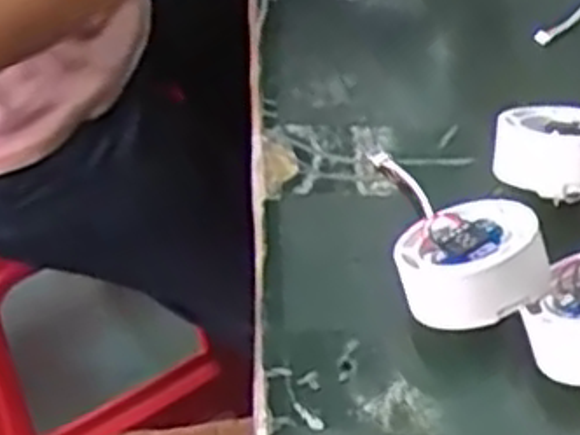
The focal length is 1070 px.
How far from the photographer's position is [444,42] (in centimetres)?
55.4

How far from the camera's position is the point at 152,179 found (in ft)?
2.787

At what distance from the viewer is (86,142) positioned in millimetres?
818

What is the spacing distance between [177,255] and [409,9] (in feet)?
1.163

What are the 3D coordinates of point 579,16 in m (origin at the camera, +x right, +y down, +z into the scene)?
(0.151, -0.105, 0.556)

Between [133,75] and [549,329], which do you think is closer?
[549,329]

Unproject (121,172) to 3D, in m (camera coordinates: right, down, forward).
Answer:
(-0.131, -0.035, 0.833)

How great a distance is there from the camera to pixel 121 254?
2.817 ft

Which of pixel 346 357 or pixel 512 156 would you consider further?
pixel 512 156

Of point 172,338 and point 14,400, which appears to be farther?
point 172,338

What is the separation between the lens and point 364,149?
497mm

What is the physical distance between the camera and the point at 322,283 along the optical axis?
428mm

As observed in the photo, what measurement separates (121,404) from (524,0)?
0.719m

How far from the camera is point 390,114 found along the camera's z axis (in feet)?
1.706

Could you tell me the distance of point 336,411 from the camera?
1.279 ft

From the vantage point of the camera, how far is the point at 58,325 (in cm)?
141.2

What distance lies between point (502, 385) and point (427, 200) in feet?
0.311

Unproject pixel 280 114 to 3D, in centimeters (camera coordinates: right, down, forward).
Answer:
(-0.4, -4.8, 50.4)

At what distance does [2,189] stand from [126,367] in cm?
67.1

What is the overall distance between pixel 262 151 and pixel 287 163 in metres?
0.013

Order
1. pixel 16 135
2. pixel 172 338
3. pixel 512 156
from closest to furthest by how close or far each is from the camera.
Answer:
1. pixel 512 156
2. pixel 16 135
3. pixel 172 338

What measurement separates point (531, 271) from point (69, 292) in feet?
3.435

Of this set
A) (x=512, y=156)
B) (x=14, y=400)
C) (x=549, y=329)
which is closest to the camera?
(x=549, y=329)
